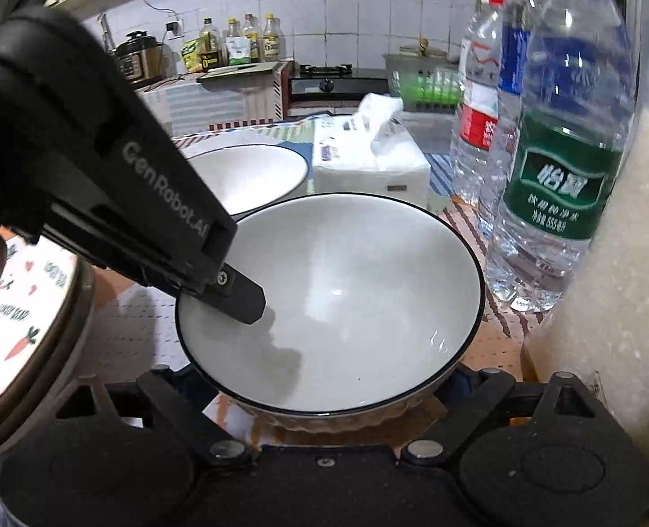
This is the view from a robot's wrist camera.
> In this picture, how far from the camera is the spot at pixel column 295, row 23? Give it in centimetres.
126.3 centimetres.
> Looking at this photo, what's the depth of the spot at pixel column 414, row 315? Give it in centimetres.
13.8 centimetres.
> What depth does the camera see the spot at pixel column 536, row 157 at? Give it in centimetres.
13.8 centimetres.
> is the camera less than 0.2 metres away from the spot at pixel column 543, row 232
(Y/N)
Y.
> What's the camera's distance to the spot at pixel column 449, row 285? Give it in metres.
0.126 metres.
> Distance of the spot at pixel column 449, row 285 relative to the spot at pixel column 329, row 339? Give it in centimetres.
5.7 centimetres.
